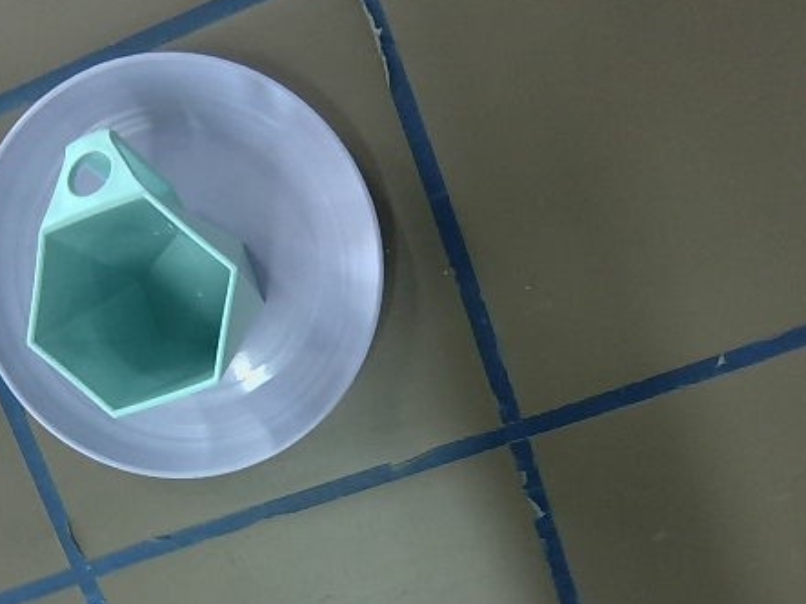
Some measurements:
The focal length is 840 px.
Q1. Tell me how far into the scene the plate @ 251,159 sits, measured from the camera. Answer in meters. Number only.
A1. 0.412

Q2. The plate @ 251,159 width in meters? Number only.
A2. 0.206

